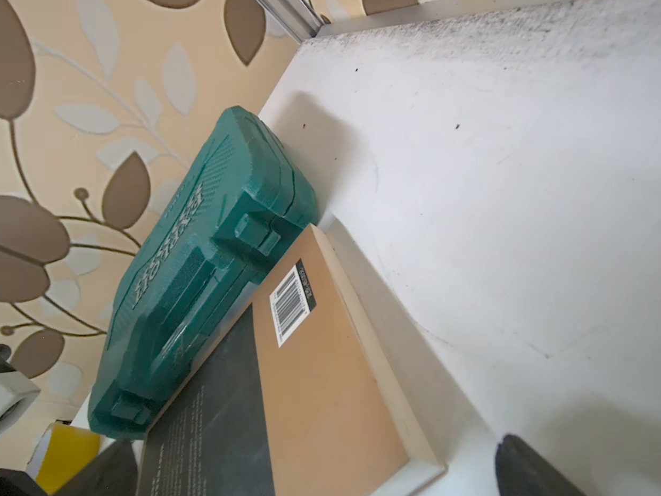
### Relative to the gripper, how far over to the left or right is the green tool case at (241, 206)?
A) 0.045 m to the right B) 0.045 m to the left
B

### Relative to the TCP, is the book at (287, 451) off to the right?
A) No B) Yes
A

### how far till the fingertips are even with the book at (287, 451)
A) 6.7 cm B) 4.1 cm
B

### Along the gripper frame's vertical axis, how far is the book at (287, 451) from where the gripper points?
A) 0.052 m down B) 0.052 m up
A

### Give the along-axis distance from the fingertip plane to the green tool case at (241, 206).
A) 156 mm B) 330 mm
A

